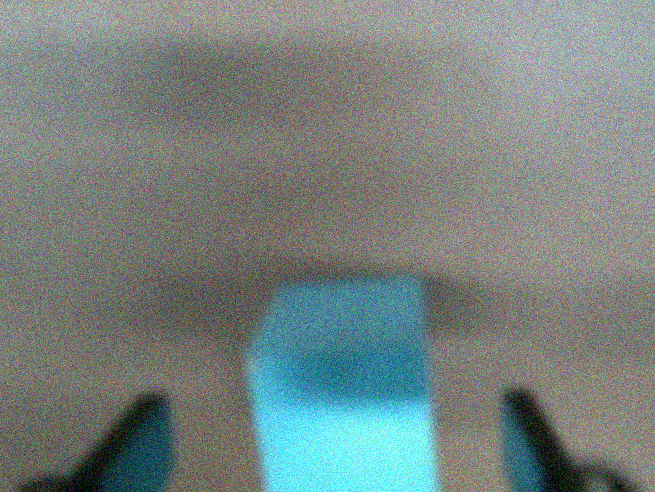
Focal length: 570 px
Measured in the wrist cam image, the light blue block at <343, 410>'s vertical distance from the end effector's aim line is 1 centimeter down.
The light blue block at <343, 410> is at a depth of 17 centimeters.
